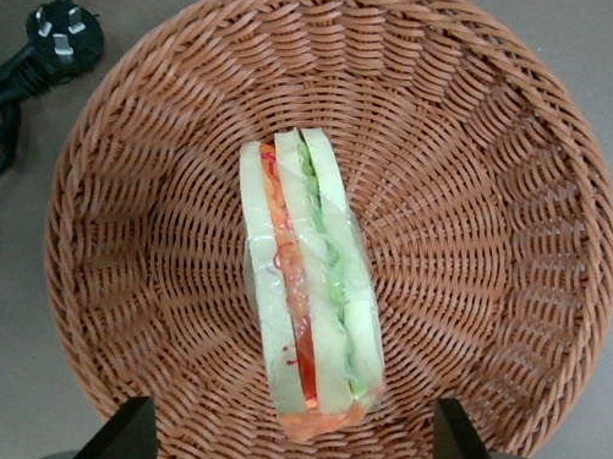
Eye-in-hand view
Point to the basket, then give the depth in centimetres. (491, 198), 26.8 centimeters
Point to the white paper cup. no white paper cup in this image
